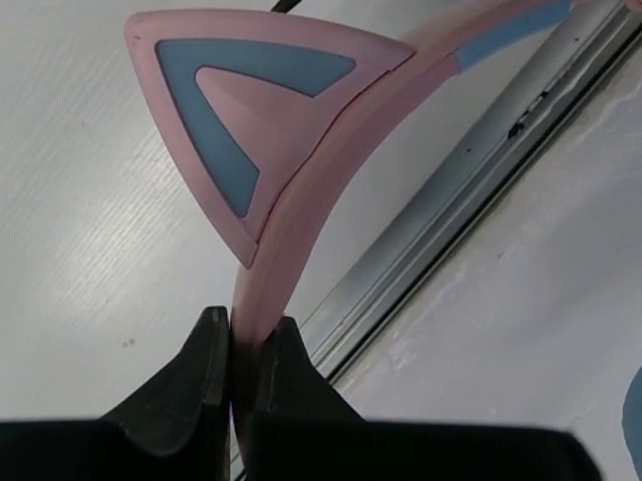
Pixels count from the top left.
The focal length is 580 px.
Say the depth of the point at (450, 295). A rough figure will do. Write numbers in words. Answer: Thirty-eight centimetres
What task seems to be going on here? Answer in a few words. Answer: Gripping a cat-ear headband
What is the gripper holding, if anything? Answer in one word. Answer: Headband
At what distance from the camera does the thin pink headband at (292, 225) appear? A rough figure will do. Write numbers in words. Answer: Twelve centimetres
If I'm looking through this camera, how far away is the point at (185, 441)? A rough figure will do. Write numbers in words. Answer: Six centimetres
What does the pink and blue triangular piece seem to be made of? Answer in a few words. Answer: Smooth plastic
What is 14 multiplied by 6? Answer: 14 multiplied by 6 is 84.
